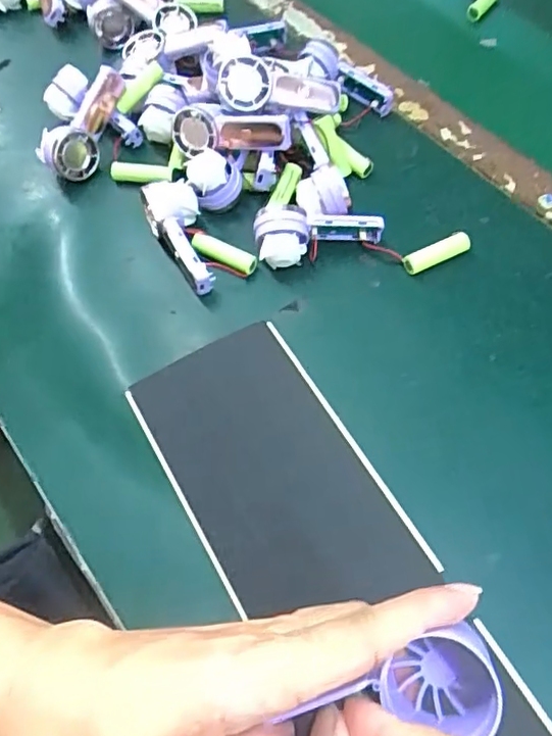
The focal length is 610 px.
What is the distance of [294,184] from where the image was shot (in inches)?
18.30

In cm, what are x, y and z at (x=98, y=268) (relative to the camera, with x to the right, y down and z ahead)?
(-13.4, -7.5, 45.7)

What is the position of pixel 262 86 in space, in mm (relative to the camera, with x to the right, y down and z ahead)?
(-10, -213, 446)

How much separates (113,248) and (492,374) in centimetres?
29.3

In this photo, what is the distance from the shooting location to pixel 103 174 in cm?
51.0

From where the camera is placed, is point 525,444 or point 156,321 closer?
point 525,444

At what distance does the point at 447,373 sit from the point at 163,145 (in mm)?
310

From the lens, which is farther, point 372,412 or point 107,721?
point 372,412

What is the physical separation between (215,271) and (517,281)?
0.220m

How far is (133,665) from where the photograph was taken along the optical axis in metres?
0.208

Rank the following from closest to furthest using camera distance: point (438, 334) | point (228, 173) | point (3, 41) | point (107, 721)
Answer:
1. point (107, 721)
2. point (438, 334)
3. point (228, 173)
4. point (3, 41)

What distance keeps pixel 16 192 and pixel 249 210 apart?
20.1 cm

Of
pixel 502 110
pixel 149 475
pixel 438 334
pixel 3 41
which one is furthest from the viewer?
pixel 502 110

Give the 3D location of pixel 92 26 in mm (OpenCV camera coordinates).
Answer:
(-185, -344, 594)

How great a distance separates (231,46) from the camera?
1.496 feet

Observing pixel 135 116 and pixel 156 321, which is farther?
pixel 135 116

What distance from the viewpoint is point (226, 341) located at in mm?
408

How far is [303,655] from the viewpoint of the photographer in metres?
0.205

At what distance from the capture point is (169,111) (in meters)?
0.496

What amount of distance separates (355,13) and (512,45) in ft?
0.976

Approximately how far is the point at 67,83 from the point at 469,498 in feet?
1.517

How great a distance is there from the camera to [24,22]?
2.076 ft

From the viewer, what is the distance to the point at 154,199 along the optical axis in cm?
45.7
